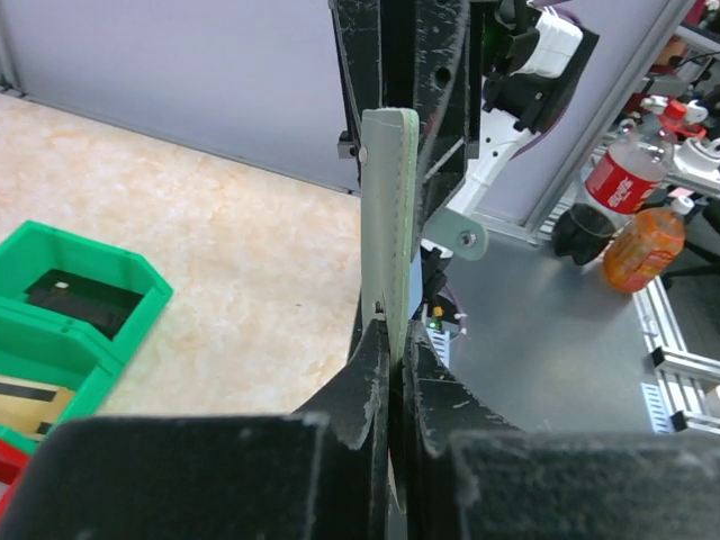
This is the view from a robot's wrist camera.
Q1. Checking: how far is the spot at pixel [367, 380] from my camera right now? Round it.
A1. 10 cm from the camera.

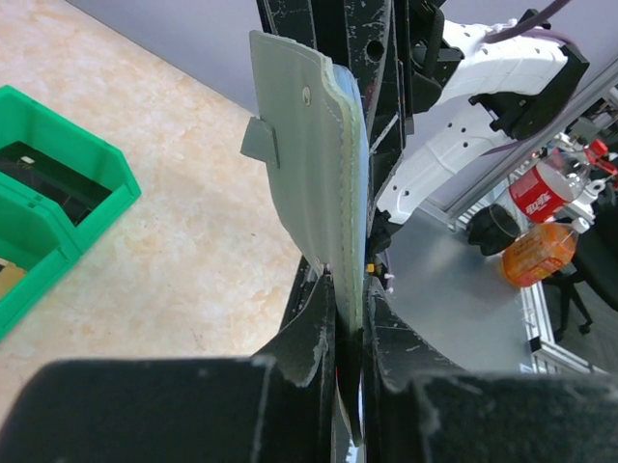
Q2. Checking: how far is the spot at pixel [383, 28] from my camera right now? Round it.
A2. 19 cm from the camera.

